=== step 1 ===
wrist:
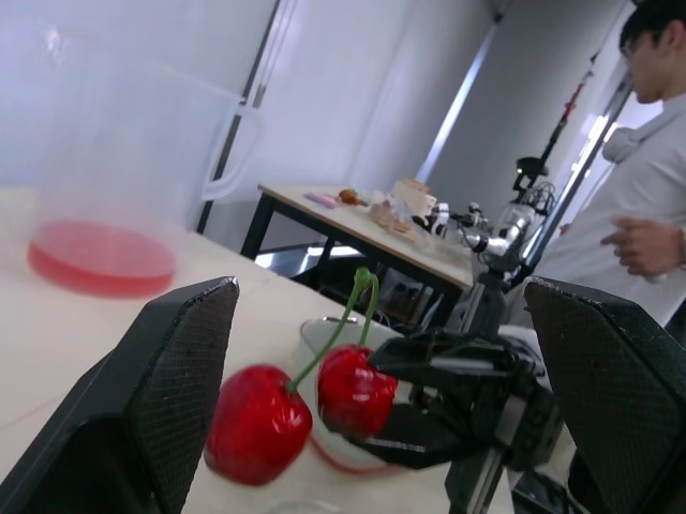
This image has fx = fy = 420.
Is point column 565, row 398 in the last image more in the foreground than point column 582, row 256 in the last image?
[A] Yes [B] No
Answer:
[A] Yes
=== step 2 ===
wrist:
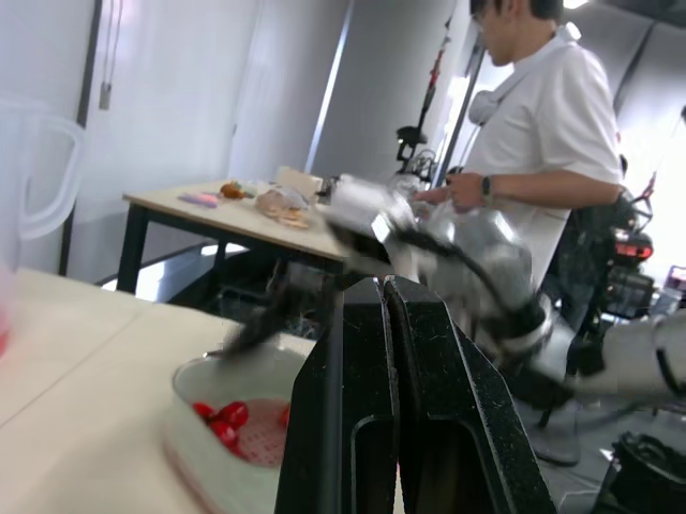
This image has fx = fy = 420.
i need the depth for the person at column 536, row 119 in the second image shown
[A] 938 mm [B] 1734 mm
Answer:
[A] 938 mm
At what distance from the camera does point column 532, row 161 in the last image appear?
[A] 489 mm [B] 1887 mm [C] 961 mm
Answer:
[C] 961 mm
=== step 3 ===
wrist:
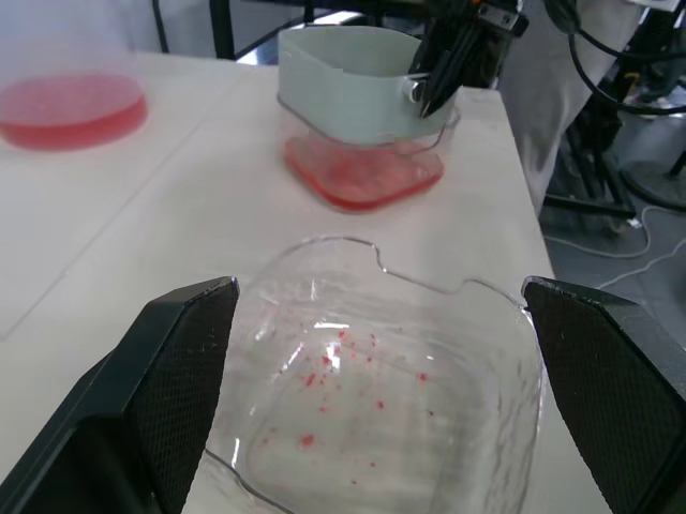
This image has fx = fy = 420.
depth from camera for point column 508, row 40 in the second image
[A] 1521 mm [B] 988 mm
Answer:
[B] 988 mm
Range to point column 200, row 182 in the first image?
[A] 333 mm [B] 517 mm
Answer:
[B] 517 mm
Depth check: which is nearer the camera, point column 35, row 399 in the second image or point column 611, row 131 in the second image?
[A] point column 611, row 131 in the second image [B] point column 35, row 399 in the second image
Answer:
[B] point column 35, row 399 in the second image
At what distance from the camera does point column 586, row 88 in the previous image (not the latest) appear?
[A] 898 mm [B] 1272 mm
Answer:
[A] 898 mm
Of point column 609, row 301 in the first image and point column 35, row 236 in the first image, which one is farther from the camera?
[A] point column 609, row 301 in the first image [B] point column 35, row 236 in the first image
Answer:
[B] point column 35, row 236 in the first image
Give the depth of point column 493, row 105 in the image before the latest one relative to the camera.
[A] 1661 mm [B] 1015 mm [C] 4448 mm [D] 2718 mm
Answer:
[B] 1015 mm
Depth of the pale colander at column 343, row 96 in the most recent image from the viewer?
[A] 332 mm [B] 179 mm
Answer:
[A] 332 mm
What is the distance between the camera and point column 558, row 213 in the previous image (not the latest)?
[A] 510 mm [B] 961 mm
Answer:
[B] 961 mm
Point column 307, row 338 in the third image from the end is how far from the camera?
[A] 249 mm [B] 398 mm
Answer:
[B] 398 mm
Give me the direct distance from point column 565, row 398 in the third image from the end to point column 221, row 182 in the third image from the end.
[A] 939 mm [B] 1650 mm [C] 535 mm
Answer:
[C] 535 mm
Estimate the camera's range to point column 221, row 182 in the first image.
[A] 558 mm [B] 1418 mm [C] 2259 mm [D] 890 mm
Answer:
[A] 558 mm
